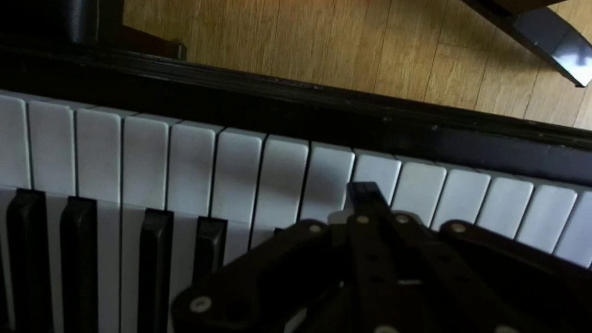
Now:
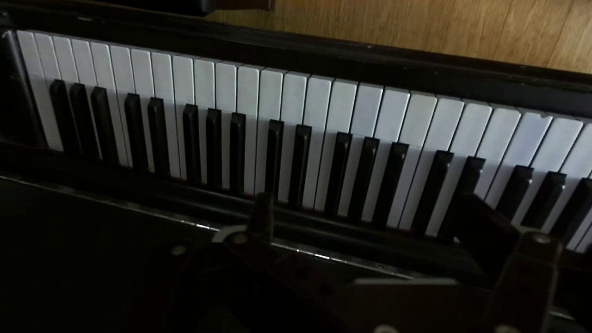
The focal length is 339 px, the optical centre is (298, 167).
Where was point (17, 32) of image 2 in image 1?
out of view
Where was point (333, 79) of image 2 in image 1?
[264, 136]
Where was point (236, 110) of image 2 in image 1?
[76, 191]
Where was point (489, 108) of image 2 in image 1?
[528, 185]
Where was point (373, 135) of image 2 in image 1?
hidden
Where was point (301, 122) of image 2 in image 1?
[208, 212]
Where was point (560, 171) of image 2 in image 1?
out of view
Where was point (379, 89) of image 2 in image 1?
[348, 154]
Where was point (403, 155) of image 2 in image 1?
hidden
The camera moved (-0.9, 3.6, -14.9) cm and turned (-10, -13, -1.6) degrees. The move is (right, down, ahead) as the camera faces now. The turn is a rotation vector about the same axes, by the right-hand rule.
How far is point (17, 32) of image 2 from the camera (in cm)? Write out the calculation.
Same point in image 1: out of view, so can't triangulate
Depth by eye ≈ 36.3 cm
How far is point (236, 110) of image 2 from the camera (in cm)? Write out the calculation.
Same point in image 1: (76, 191)
Lens distortion: small
With the camera's turn undone = (76, 191) rotated by (10, 13, 1.6) degrees = (173, 127)
Disparity in x = 173 - 236 = -63 px
Pixels from centre = 173 - 298 = -125 px
Depth = (focal length * move right - pixels from centre * move ahead) / disparity = (339 * (-0.9) - (-125) * (-14.9)) / (-63) = (-305.1 - 1862.5) / (-63) = -2167.6 / (-63) = 34.4 cm
